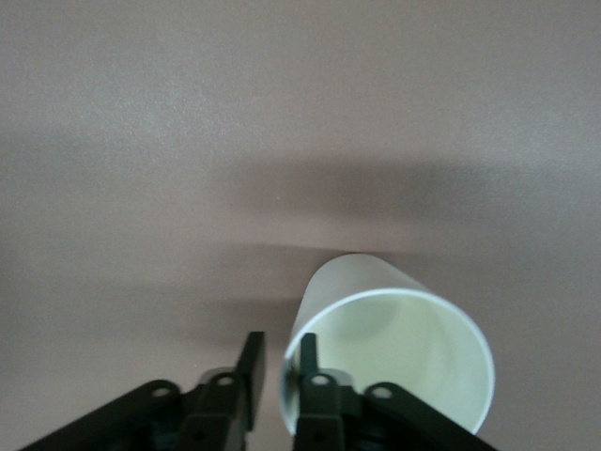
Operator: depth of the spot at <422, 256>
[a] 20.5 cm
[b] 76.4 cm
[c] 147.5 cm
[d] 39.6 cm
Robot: a
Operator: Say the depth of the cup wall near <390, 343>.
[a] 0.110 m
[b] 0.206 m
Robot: b
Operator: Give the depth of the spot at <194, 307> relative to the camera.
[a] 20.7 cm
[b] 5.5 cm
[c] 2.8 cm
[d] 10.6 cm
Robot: a
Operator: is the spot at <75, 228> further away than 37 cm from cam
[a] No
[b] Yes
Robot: a
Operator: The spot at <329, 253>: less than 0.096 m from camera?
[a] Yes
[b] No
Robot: b
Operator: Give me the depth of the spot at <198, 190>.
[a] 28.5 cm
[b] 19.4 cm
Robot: b
